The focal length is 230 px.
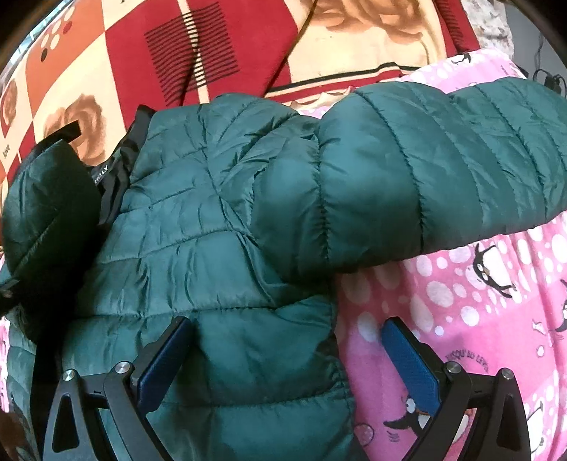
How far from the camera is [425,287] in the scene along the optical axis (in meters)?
0.119

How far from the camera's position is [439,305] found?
0.109m

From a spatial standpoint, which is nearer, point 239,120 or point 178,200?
point 178,200

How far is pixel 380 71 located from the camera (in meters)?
0.213

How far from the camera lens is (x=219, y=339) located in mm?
92

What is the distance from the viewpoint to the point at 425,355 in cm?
6.5

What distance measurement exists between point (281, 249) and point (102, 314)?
0.130 metres

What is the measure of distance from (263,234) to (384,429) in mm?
115

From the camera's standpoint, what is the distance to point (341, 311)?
0.360 ft

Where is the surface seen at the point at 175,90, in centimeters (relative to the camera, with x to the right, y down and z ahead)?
(-13.6, -18.3, 22.3)

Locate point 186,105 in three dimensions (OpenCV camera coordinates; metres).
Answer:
(-0.120, -0.161, 0.234)

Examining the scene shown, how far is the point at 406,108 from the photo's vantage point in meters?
0.117

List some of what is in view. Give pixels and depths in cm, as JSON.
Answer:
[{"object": "pink penguin blanket", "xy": [465, 306], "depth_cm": 10.2}]

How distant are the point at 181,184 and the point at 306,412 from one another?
18.4 centimetres

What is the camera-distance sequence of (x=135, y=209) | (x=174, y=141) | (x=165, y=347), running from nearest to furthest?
(x=165, y=347)
(x=135, y=209)
(x=174, y=141)

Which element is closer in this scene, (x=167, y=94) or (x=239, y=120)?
(x=239, y=120)

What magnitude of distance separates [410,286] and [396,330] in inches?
1.71

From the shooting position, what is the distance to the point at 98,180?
21.7 centimetres
